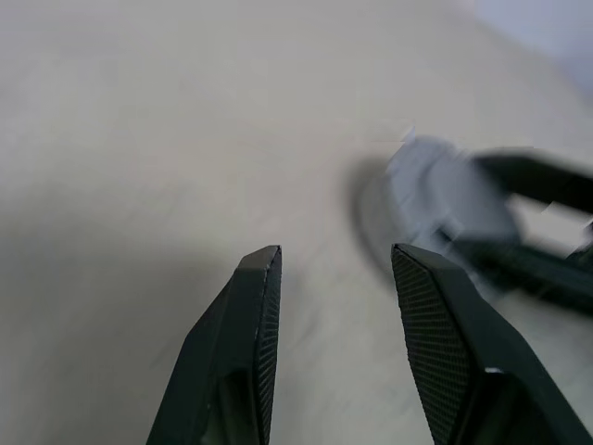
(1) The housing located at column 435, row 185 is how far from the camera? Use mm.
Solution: Close to 170 mm.
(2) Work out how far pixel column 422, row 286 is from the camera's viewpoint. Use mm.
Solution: I'd estimate 80 mm.
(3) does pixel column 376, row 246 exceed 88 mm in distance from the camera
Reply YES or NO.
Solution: YES.
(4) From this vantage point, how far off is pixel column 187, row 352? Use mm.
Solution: The camera is 64 mm from pixel column 187, row 352.
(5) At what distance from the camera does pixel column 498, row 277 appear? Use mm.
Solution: Roughly 151 mm from the viewpoint.
